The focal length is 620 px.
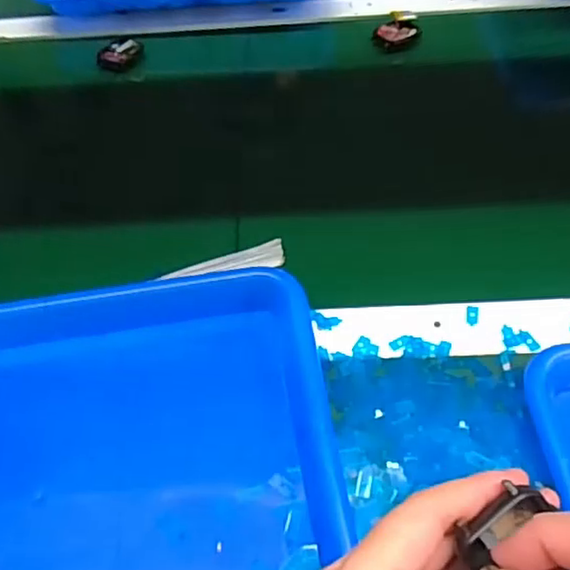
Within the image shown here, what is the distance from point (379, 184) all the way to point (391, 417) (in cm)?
77.4

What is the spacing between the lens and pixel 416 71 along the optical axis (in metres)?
1.023

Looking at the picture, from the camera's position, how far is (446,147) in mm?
1042

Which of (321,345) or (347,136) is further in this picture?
(347,136)

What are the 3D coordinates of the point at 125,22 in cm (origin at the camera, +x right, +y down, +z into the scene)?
(-17.5, -28.8, 67.9)

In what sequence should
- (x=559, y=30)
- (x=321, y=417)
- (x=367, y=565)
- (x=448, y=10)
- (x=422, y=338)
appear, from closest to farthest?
(x=367, y=565)
(x=321, y=417)
(x=422, y=338)
(x=448, y=10)
(x=559, y=30)

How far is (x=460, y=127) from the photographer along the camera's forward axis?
102.3cm

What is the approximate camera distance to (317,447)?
334mm

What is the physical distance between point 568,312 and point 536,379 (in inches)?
3.39

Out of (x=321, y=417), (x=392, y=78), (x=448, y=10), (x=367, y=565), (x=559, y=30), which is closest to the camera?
(x=367, y=565)

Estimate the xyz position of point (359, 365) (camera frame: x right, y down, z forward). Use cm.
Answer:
(4.7, 5.1, 39.1)

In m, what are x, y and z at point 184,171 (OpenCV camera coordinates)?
(-0.169, -0.191, 1.042)

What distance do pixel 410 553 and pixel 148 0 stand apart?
633 millimetres

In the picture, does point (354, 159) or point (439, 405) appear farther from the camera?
point (354, 159)

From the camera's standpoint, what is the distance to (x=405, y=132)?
105.9 cm

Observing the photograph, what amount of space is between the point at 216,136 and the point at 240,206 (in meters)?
0.126

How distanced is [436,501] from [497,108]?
90.0cm

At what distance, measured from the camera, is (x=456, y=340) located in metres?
0.398

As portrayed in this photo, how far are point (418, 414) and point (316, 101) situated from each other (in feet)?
2.613

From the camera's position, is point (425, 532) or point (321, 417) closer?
point (425, 532)

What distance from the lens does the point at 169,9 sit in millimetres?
664

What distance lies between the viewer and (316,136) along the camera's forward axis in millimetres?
1081

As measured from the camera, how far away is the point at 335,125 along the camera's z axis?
1073 mm
